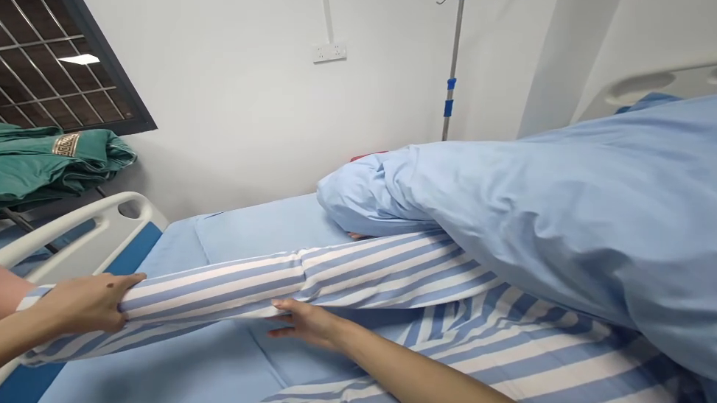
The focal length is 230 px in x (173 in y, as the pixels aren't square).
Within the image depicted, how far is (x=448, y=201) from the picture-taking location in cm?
40.0

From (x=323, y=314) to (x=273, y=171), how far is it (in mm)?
941

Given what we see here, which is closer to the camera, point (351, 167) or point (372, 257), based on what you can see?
point (372, 257)

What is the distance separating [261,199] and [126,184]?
710 millimetres

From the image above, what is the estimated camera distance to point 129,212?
0.987 m

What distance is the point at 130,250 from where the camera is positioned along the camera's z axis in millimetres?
522

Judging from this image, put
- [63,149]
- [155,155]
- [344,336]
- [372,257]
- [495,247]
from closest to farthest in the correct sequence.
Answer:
[344,336] < [495,247] < [372,257] < [63,149] < [155,155]

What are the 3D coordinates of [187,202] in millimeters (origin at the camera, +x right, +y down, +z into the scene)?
(-892, 18, 1022)

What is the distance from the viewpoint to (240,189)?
1064 millimetres

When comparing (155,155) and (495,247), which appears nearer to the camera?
(495,247)

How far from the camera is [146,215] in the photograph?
0.655 m

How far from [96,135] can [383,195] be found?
3.892 feet

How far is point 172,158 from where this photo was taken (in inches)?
36.79

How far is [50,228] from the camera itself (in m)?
0.308

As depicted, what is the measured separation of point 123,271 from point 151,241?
0.171 m

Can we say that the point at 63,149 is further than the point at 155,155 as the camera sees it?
No

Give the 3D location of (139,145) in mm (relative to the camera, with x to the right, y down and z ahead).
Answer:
(-1078, -367, 873)

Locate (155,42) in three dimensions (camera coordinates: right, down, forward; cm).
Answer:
(-94.3, -100.3, 79.5)

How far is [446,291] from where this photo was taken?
42.9 cm

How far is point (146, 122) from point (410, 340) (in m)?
1.410

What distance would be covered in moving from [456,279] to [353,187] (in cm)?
29.4

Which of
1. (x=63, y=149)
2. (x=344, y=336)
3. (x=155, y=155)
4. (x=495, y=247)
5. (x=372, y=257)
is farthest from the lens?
(x=155, y=155)

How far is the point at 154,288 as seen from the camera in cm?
26.4
